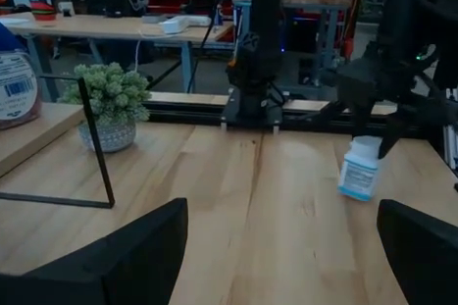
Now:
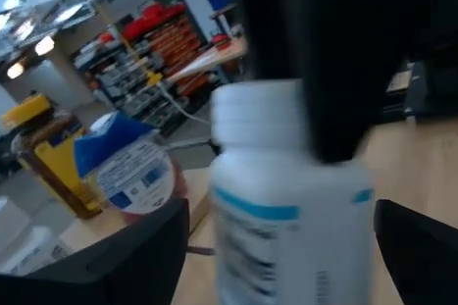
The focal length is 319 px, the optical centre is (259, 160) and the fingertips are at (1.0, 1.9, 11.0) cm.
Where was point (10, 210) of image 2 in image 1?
out of view
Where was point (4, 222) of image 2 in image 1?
out of view
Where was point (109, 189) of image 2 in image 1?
out of view
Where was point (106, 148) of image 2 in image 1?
out of view
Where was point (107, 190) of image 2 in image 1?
out of view
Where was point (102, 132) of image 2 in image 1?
out of view
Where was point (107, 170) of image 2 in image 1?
out of view
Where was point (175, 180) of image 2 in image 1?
[34, 101]
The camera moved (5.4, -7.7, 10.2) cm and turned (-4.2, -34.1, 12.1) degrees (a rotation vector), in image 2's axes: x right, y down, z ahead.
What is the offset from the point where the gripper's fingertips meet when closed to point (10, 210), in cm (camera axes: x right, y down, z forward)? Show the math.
Match in image 1: out of view, so can't triangulate
Depth by eye ≈ 17.7 cm
Right of the camera ≈ -14.1 cm
Down from the camera ≈ 2.8 cm
Offset = (right, down, depth) - fingertips = (-14.1, 2.8, 17.7) - (1.0, 1.9, 11.0) = (-15.1, 0.9, 6.7) cm
Between the fingers? no
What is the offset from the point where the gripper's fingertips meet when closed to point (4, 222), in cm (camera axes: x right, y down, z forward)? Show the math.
Match in image 1: out of view, so can't triangulate
Depth by eye ≈ 17.4 cm
Right of the camera ≈ -14.2 cm
Down from the camera ≈ 3.4 cm
Offset = (right, down, depth) - fingertips = (-14.2, 3.4, 17.4) - (1.0, 1.9, 11.0) = (-15.2, 1.5, 6.4) cm
Between the fingers? no
